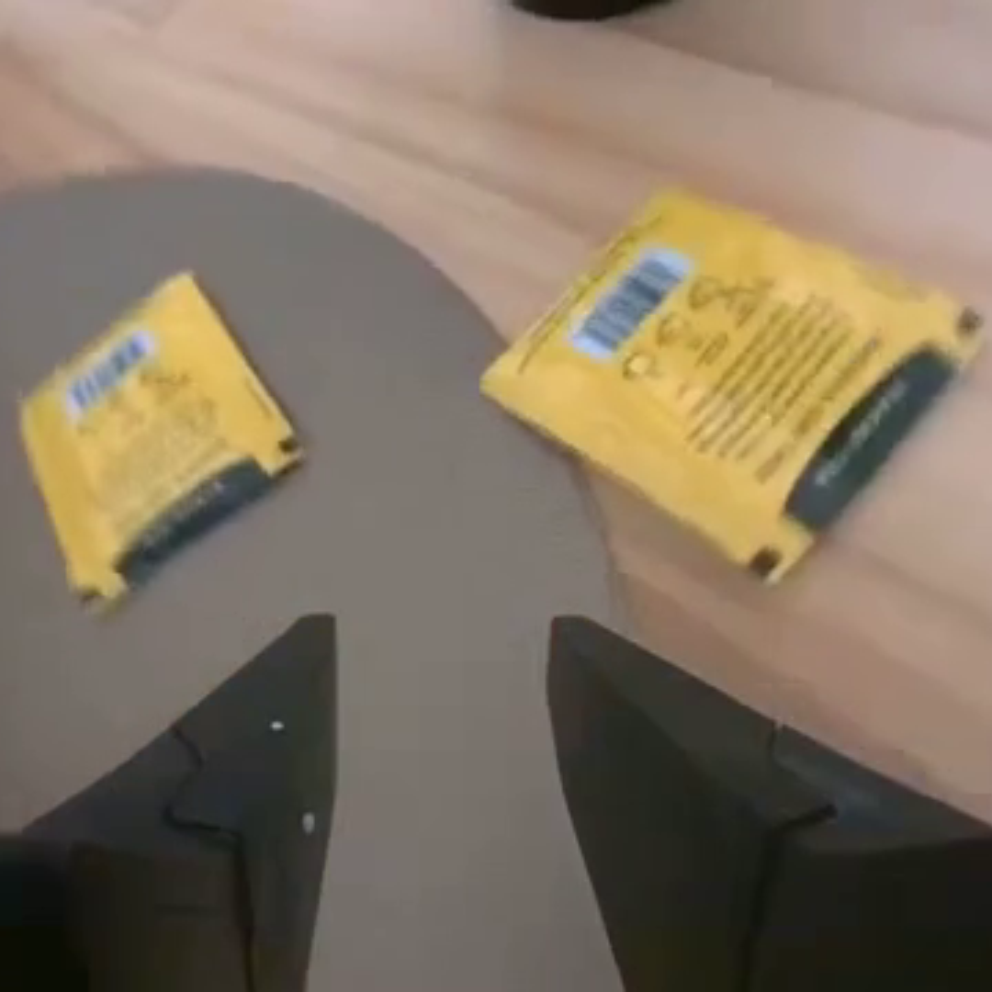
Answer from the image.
Q: Teleop check — nudging the hand 200 mm forward, would it still be short of the yellow lemon tea sachet located at (734, 367)?
A: No.
Q: You're trying to reach the yellow lemon tea sachet located at (734, 367). Move left or right?
A: Right.
